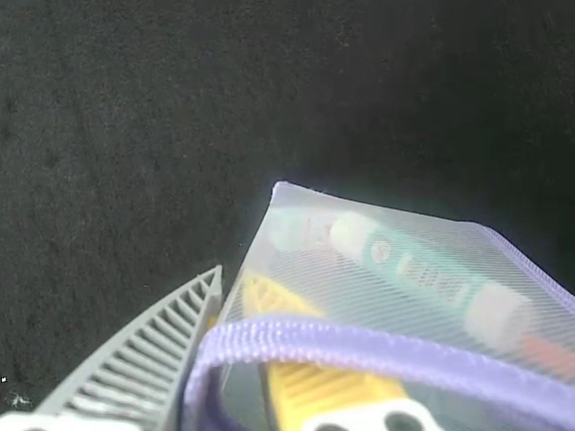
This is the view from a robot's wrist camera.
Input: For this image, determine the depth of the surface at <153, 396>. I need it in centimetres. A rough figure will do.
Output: The surface at <153, 396> sits about 8 cm away.
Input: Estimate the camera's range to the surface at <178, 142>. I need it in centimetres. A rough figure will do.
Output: Roughly 29 cm.
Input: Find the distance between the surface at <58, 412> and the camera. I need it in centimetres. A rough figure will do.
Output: Maybe 7 cm.
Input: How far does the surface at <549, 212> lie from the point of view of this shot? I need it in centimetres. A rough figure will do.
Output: The depth is 26 cm.
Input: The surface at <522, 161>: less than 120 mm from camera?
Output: No.
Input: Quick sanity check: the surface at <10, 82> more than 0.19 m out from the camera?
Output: Yes.
